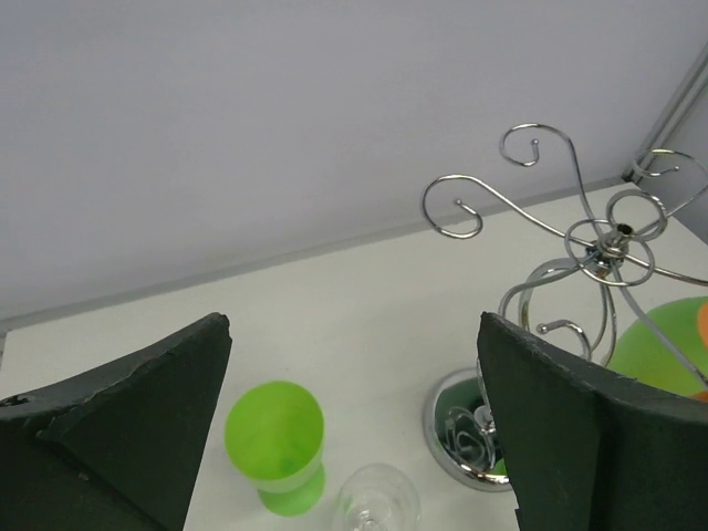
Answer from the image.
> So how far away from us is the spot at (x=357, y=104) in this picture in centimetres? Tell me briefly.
Approximately 55.9 centimeters.
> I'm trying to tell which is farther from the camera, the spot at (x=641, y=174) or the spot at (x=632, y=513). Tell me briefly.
The spot at (x=641, y=174), I'd say.
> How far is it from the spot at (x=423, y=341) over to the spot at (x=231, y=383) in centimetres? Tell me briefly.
Around 26.2 centimeters.
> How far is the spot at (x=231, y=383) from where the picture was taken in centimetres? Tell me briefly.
55.6 centimeters from the camera.
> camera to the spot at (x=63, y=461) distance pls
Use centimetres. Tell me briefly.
About 6.6 centimeters.
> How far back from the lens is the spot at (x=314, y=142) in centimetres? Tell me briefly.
That's 57.9 centimeters.
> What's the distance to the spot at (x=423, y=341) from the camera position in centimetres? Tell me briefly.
60.6 centimeters, roughly.
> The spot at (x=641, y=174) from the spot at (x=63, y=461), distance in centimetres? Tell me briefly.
Around 103.3 centimeters, point to point.
